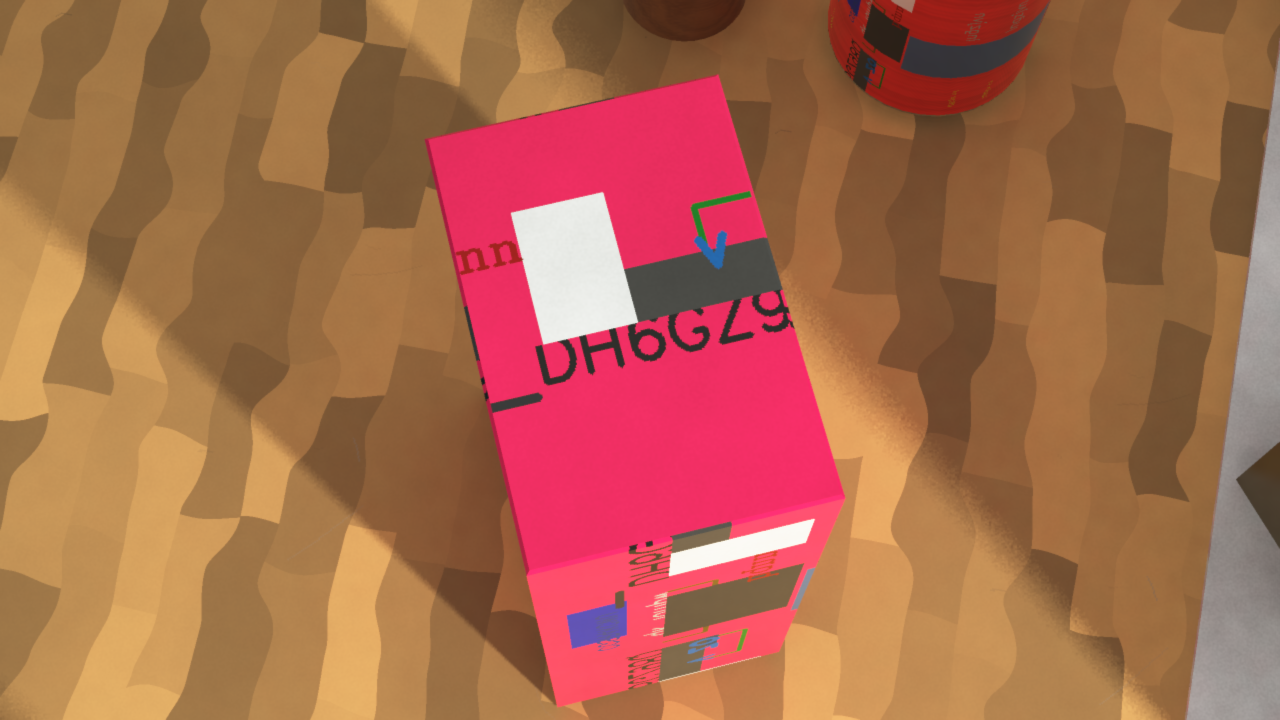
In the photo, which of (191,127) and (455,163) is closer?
(455,163)

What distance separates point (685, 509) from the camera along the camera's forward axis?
1.158 feet

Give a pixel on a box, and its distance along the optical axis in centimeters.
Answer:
(639, 383), 36.2 centimeters

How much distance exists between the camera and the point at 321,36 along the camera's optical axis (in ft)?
1.899

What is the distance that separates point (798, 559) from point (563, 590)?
59 millimetres

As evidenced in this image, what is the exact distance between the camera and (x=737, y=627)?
45.8 centimetres

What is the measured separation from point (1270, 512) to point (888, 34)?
18.0 cm

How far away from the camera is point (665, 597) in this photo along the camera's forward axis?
0.401 metres

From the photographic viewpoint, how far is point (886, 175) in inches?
22.17

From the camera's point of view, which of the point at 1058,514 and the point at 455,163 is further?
the point at 1058,514

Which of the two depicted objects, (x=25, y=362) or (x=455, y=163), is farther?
(x=25, y=362)

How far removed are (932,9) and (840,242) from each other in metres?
0.082

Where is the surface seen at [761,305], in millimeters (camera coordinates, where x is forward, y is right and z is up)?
(368, 25, 11)

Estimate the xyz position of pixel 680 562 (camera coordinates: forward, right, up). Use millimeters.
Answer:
(372, 8, -42)

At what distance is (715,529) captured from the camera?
0.352 meters

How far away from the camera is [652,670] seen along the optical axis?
48.7cm

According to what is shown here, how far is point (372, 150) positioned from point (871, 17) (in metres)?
0.162

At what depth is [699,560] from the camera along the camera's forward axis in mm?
374
